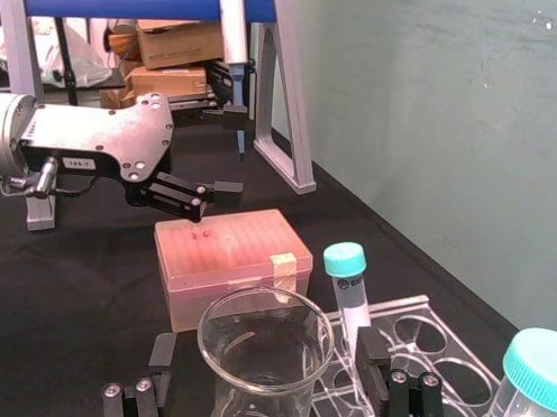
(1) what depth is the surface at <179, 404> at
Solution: 0.290m.
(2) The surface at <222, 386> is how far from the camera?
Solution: 0.138m.
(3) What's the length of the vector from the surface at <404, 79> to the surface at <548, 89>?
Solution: 0.334m.
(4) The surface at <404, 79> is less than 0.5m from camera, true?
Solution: No.
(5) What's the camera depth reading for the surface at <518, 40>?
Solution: 0.726m.
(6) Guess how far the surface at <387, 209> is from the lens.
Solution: 1.123m.
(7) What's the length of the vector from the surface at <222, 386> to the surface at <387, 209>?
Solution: 1.028m.
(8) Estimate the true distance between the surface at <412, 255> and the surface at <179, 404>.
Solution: 0.280m.
